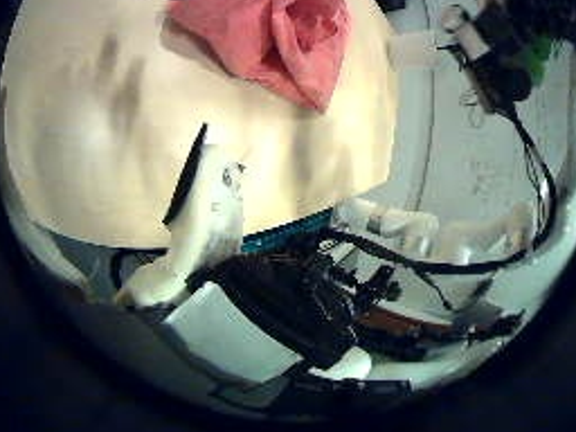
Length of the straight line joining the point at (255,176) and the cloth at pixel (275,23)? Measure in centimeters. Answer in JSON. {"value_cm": 22.6}
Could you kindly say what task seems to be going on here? Possibly handling or folding fabric
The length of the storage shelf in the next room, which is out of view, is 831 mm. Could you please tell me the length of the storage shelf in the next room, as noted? The storage shelf is noted as 831 mm long.
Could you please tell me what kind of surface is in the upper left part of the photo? It is a smooth, pale cream or light wood-coloured tabletop.
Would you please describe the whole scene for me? A wide-angle view shows a pale tabletop with a crumpled pinkish-red fabric near the top edge. White and black mechanical parts reach in from below, and dark cables and equipment are on the right. The edges of the picture are curved and dark.
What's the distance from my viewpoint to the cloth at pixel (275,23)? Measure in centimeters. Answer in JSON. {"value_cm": 7.7}
